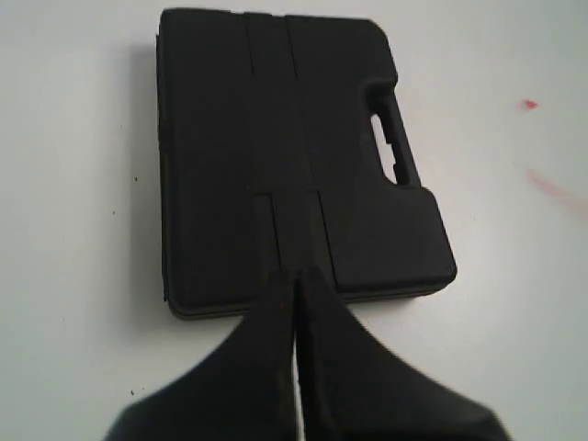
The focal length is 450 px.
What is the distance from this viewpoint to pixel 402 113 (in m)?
0.47

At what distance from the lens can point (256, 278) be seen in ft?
0.98

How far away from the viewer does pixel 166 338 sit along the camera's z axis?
1.095ft

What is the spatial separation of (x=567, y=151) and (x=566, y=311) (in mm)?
186

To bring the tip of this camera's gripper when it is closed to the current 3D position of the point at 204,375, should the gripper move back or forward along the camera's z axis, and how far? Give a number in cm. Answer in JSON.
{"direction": "back", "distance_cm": 5.2}

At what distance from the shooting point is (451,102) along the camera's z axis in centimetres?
49.6

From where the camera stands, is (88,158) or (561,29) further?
(561,29)

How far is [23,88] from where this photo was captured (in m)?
0.39

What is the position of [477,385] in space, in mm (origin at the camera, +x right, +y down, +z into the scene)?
(150, 150, 370)

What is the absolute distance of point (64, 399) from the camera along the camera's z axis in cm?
30.5

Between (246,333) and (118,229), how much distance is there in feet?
1.00

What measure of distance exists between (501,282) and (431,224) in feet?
0.39

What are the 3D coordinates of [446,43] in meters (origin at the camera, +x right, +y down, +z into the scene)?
(0.181, -0.183, 0.532)

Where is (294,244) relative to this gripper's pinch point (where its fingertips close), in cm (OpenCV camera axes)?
(0.0, -0.1, 19.6)

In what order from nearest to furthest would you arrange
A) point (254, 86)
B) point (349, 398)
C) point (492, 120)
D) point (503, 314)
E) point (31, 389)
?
point (349, 398)
point (31, 389)
point (254, 86)
point (503, 314)
point (492, 120)

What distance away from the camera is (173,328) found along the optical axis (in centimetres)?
33.7

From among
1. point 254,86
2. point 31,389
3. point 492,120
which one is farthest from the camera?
point 492,120

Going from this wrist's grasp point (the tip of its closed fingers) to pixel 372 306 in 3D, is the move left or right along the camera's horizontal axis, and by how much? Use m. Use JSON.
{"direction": "right", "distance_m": 0.065}

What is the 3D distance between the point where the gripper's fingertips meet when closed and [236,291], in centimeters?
18.1

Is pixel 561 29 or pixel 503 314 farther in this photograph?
pixel 561 29

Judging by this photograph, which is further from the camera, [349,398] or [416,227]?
[416,227]

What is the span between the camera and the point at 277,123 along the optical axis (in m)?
0.36

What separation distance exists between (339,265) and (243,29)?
0.22m

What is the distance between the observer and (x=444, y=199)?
1.443 ft

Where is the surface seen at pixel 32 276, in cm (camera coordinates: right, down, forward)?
(-18.8, 5.5, 33.1)

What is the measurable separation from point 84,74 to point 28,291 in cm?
19.6

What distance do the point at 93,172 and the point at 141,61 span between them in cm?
12.3
